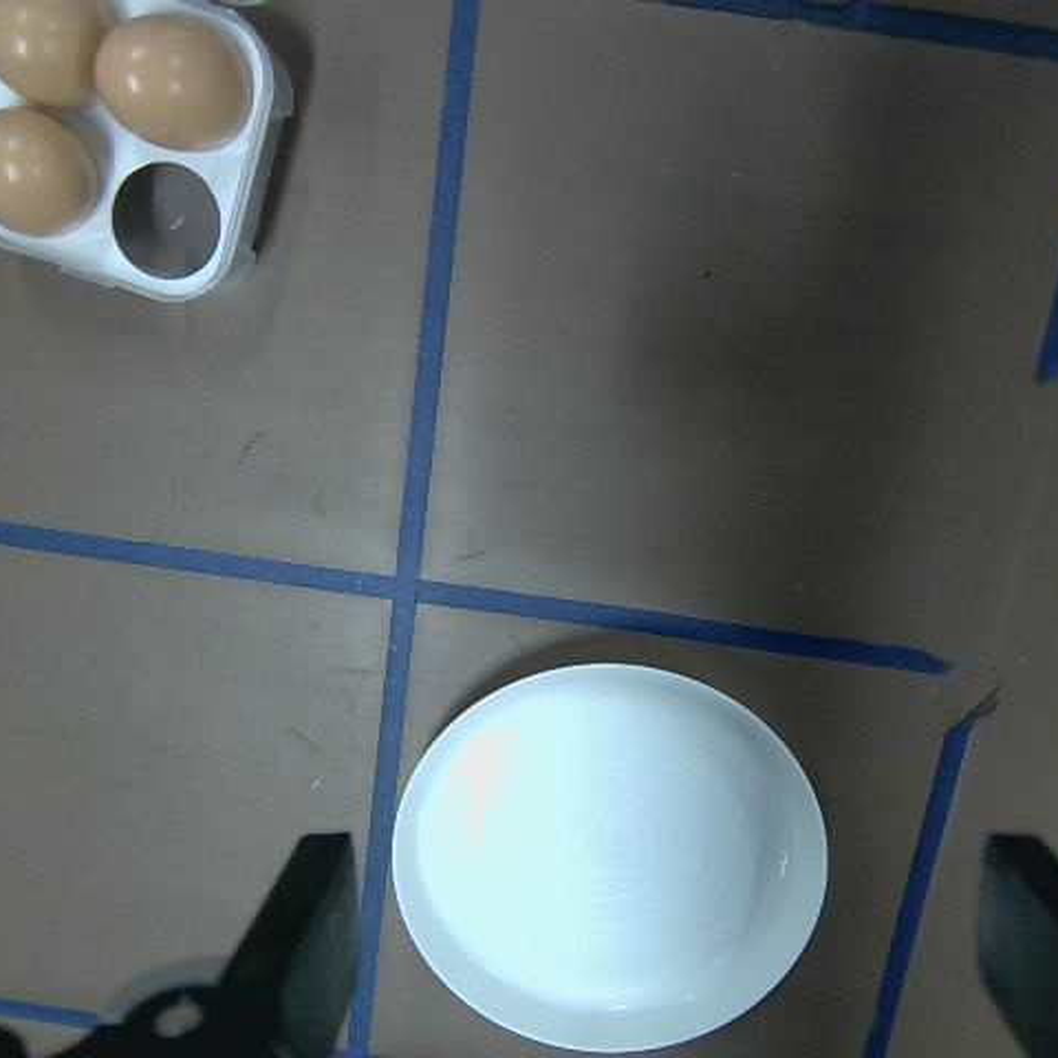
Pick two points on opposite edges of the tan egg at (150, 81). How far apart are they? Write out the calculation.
Actual span: about 4.9 cm
Edges: (95, 81), (250, 81)
Span in the image = 250 - 95 = 155 px
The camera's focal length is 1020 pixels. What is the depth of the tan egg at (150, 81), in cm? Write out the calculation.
Distance from the camera = focal length * actual span / span in the image = 1020 * 4.9 / 155 = 32.2 cm
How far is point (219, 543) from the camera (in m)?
0.43
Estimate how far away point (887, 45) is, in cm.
36.9
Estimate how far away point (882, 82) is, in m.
0.37
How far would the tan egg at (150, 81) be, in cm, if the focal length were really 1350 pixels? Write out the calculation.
Distance from the camera = focal length * actual span / span in the image = 1350 * 4.9 / 155 = 42.7 cm
